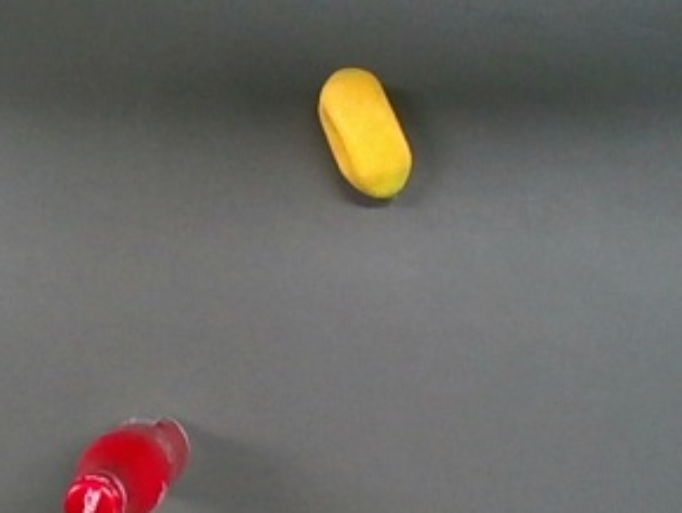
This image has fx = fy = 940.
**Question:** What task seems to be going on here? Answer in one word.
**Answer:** Unclear

**Question:** I want the one farther from the camera, the bottle seen at (125, 476) or the spot at pixel (290, 429). Format: JSON
**Answer:** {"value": "spot at pixel (290, 429)"}

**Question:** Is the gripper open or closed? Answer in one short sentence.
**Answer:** The gripper can't be seen in this photo, so I can't tell.

**Question:** Could you estimate how far the spot at pixel (513, 500) is from the camera? Report lengths in m. Format: JSON
**Answer:** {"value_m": 0.624}

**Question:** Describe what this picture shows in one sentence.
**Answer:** A yellow, mango-like object and a red bottle with a red cap sit apart on a plain grey surface.

